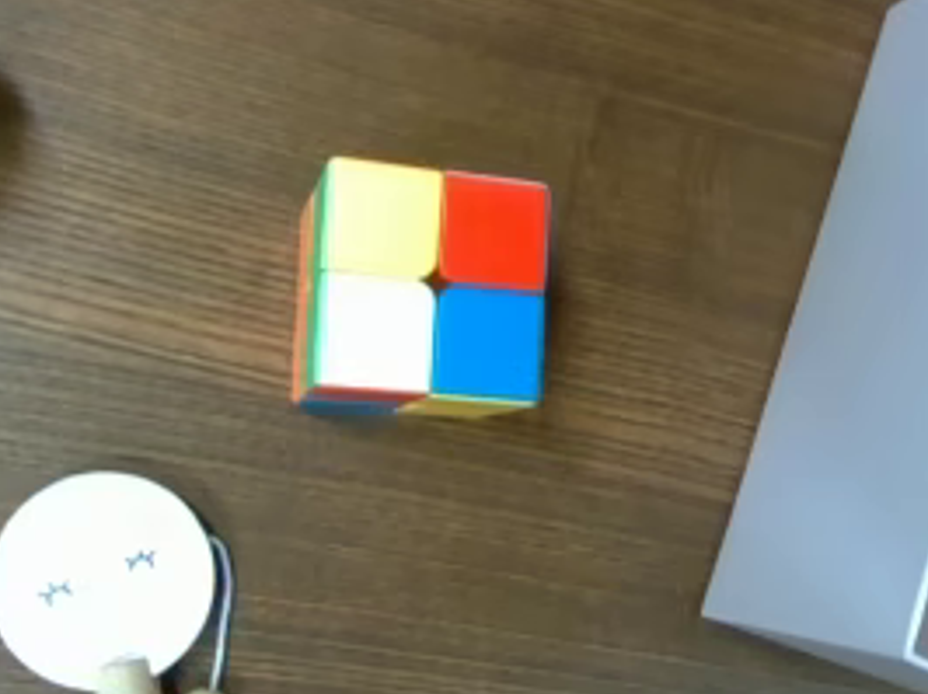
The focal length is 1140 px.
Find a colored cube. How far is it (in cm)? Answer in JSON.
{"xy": [420, 238], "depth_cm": 24.5}
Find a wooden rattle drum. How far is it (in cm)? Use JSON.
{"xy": [102, 556], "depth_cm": 26.1}
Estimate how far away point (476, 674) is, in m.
0.295
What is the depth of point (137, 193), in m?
0.277
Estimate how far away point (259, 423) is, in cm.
28.3
